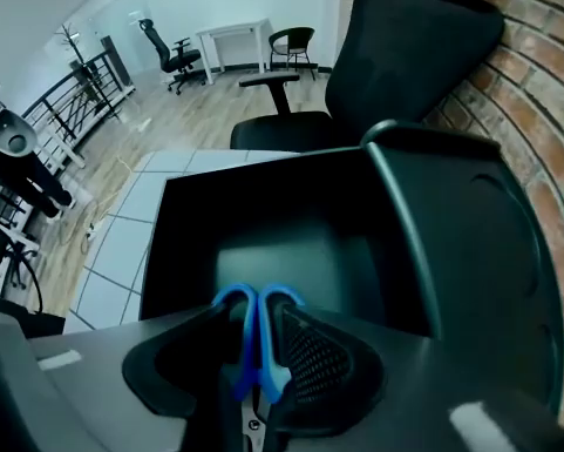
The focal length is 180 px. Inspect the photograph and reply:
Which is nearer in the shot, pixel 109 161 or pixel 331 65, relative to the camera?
pixel 109 161

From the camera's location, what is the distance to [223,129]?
1.483 meters

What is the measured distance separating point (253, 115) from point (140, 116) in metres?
1.708

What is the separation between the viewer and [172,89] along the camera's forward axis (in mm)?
2013

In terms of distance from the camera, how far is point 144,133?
1.521 m

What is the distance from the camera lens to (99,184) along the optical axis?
1199 mm

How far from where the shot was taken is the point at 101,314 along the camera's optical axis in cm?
16.1

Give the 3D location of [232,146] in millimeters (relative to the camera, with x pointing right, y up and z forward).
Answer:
(-197, 330, 666)

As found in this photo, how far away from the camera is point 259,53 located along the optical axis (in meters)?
1.571

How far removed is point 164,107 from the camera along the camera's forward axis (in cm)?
176.0

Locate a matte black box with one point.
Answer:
[265, 240]

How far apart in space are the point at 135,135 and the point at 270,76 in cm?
199.7

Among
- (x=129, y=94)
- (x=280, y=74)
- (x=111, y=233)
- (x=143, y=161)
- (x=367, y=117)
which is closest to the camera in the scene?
(x=111, y=233)

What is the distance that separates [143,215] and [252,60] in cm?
288.7

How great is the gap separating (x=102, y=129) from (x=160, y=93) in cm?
110.9

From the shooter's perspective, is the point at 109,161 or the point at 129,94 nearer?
the point at 109,161

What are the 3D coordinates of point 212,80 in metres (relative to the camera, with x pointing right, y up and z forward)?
(-0.964, 2.184, 2.029)

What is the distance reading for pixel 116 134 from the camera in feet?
5.115

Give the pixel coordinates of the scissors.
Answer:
(265, 328)
